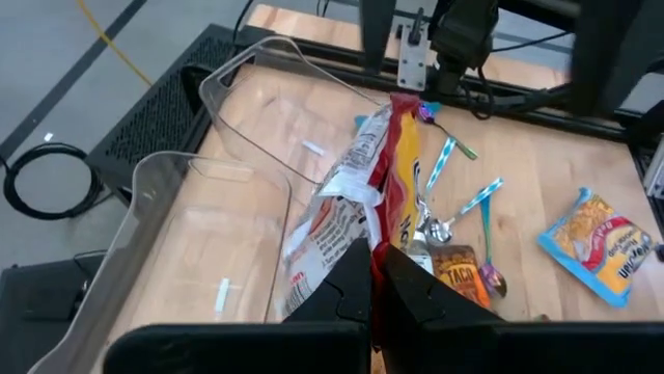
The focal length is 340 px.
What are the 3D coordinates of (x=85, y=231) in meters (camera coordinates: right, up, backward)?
(-0.960, -0.155, -1.281)

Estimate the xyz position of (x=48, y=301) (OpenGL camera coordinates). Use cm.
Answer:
(-59.5, -23.0, -69.0)

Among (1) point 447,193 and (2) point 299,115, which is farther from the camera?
(2) point 299,115

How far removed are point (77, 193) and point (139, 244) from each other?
123.4 centimetres

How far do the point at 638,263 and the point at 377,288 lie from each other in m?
0.538

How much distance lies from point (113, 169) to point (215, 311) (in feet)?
1.862

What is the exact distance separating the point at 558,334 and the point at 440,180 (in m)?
0.506

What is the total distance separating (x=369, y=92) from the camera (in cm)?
60.0

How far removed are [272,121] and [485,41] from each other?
0.349 m

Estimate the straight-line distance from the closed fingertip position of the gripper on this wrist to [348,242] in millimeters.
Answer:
6

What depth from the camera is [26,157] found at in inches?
43.57

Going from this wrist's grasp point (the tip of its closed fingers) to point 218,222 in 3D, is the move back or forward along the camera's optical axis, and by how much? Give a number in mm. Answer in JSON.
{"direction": "forward", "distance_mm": 338}

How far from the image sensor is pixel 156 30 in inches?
75.46

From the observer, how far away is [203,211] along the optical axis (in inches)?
17.85

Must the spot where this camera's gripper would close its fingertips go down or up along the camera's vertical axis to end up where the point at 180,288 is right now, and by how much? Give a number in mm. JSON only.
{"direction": "down", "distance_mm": 97}

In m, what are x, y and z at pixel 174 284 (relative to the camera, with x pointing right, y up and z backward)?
(-0.192, -0.112, -0.402)

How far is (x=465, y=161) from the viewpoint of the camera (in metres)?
0.545

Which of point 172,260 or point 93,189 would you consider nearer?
point 172,260

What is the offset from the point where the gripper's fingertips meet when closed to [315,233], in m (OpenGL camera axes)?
(-0.017, 0.004, -0.012)

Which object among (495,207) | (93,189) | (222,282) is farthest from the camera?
(93,189)

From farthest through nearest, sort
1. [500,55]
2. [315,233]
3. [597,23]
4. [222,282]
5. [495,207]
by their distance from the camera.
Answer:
[500,55] → [495,207] → [222,282] → [315,233] → [597,23]

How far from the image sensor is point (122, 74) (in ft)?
5.626

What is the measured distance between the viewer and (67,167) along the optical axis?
138.9cm

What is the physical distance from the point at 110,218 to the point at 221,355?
1.552 m

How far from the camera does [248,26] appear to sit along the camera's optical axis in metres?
0.623

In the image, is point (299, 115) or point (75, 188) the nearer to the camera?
point (299, 115)

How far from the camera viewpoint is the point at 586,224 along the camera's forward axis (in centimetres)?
46.5
